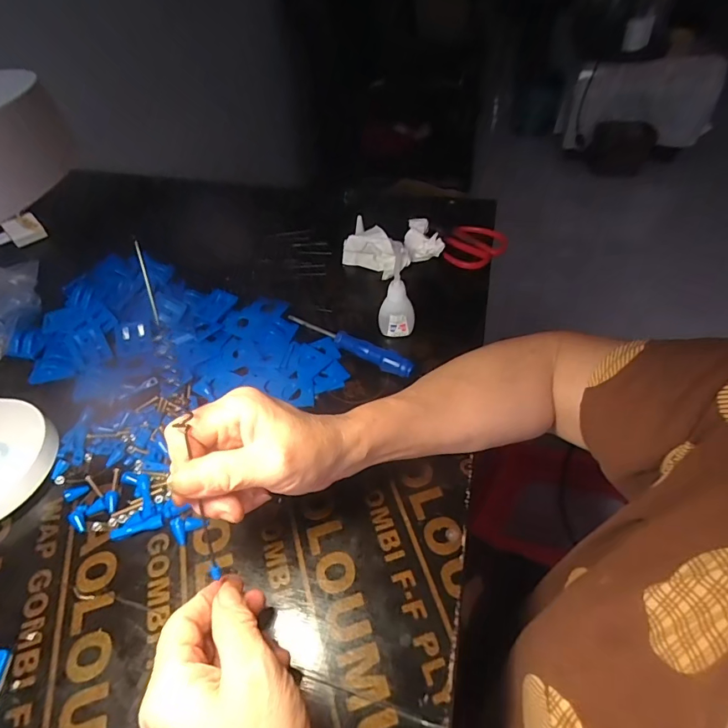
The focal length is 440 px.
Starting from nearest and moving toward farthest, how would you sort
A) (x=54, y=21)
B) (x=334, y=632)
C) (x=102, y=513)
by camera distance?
(x=334, y=632)
(x=102, y=513)
(x=54, y=21)

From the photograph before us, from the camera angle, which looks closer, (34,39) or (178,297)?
(178,297)

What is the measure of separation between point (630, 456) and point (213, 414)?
26.9 centimetres

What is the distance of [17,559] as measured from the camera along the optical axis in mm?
327

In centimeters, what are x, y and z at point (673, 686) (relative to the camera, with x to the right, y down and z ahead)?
(13.6, 14.2, 19.4)

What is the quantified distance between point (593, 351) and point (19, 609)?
452 millimetres

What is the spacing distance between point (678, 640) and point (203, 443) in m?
0.258

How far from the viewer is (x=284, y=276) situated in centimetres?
52.8

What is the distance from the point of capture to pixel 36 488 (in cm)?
36.1

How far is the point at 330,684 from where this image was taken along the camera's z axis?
26.7 cm

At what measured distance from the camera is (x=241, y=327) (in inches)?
18.98

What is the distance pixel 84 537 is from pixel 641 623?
37.0 cm

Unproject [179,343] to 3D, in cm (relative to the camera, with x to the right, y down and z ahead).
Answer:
(-19.2, -2.2, 45.8)

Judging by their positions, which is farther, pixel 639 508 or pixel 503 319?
pixel 503 319

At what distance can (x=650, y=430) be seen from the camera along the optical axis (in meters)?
0.273

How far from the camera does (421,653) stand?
0.904 ft

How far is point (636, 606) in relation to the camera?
0.228 metres

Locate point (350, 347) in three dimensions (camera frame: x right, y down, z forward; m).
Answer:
(-0.014, -0.017, 0.441)

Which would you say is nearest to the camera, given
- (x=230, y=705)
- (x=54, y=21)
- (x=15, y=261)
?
(x=230, y=705)

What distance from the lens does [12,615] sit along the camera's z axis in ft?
0.990

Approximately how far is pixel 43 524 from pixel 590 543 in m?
0.416

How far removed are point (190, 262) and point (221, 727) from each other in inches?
19.62
